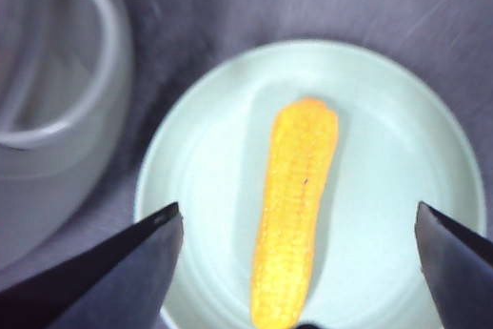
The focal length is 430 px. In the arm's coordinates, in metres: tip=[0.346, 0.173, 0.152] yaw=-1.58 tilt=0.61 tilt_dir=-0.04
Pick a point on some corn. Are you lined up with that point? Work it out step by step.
Corn: pixel (295, 211)
Spot straight below the gripper: (294, 221)
Offset right in the picture ≈ 0.001 m
Offset up in the picture ≈ 0.005 m
Picture right, in the arm's axes = (cos(yaw), sin(yaw)) = (cos(-1.58), sin(-1.58)) = (-0.009, -1.000)
Picture up, in the arm's axes = (-sin(yaw), cos(yaw)) = (1.000, -0.009)
Move = offset right × picture right + offset up × picture up = 0.001 × (-0.009, -1.000) + 0.005 × (1.000, -0.009) = (0.005, -0.001) m
Goal = tip + move = (0.346, 0.173) + (0.005, -0.001) = (0.351, 0.172) m
Distance to move = √(0.005² + (-0.001)²) = 0.005 m
Lined up (within 0.02 m)? 0.005 < 0.02, so yes
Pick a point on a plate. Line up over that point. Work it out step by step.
Plate: pixel (408, 161)
Spot straight below the gripper: (294, 221)
Offset right in the picture ≈ 0.074 m
Offset up in the picture ≈ 0.040 m
Picture right, in the arm's axes = (cos(yaw), sin(yaw)) = (cos(-1.58), sin(-1.58)) = (-0.009, -1.000)
Picture up, in the arm's axes = (-sin(yaw), cos(yaw)) = (1.000, -0.009)
Move = offset right × picture right + offset up × picture up = 0.074 × (-0.009, -1.000) + 0.040 × (1.000, -0.009) = (0.039, -0.074) m
Goal = tip + move = (0.346, 0.173) + (0.039, -0.074) = (0.385, 0.099) m
Distance to move = √(0.039² + (-0.074)²) = 0.084 m
Lined up to begin with (within 0.02 m)? 0.084 ≥ 0.02, so no
